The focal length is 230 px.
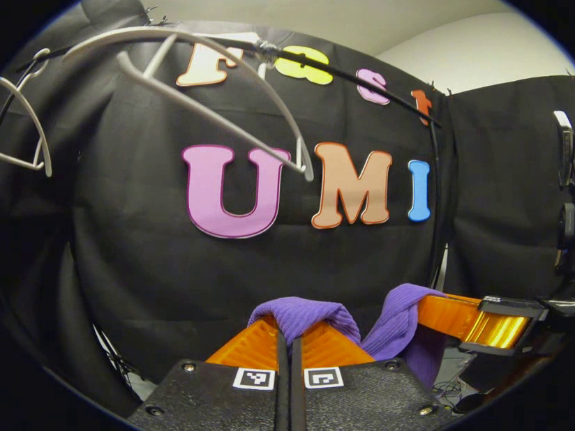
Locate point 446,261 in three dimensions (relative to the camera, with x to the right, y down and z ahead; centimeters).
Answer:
(87.5, 30.1, 98.2)

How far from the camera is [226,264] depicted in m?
0.568

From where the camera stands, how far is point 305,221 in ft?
2.043

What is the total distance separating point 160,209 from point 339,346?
54.4 cm

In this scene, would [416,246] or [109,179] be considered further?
[416,246]

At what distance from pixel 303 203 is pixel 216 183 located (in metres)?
0.243

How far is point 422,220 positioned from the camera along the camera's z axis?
0.785 metres

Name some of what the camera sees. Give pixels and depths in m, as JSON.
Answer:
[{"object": "black rail", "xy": [345, 77], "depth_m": 0.278}, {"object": "purple garment", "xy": [300, 314], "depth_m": 0.117}]

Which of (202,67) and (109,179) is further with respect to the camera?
(202,67)

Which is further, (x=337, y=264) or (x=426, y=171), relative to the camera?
(x=426, y=171)

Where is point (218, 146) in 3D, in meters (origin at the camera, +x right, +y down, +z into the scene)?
(-0.186, -0.208, 0.547)

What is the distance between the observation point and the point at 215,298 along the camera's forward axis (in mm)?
565

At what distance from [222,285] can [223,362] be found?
538 millimetres

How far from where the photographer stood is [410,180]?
29.60 inches

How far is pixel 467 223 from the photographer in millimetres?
843

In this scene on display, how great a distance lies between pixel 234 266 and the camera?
1.888ft

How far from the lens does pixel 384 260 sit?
2.432 ft

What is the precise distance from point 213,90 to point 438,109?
1.164 meters
